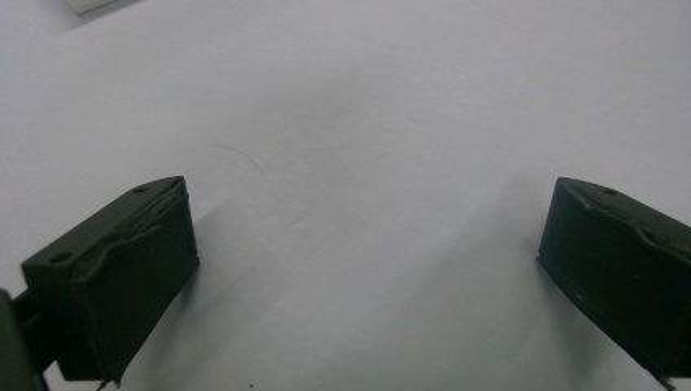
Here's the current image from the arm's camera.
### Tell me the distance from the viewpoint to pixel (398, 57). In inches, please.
5

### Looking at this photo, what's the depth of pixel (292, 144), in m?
0.11

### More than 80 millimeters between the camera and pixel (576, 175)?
yep

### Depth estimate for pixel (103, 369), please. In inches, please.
2

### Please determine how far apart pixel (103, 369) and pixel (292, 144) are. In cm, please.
7

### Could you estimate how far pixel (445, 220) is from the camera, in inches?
4

